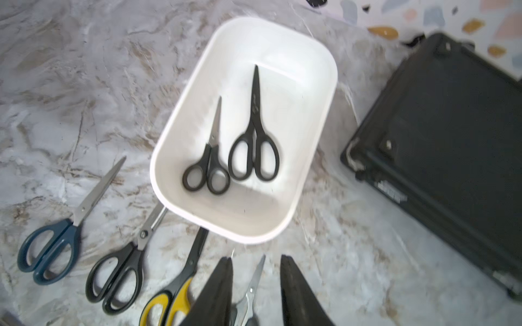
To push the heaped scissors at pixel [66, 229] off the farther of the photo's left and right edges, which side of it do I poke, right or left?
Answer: left
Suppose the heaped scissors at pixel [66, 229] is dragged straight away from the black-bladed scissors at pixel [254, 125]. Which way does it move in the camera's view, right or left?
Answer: left
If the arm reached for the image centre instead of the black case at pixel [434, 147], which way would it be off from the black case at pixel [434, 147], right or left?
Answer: left
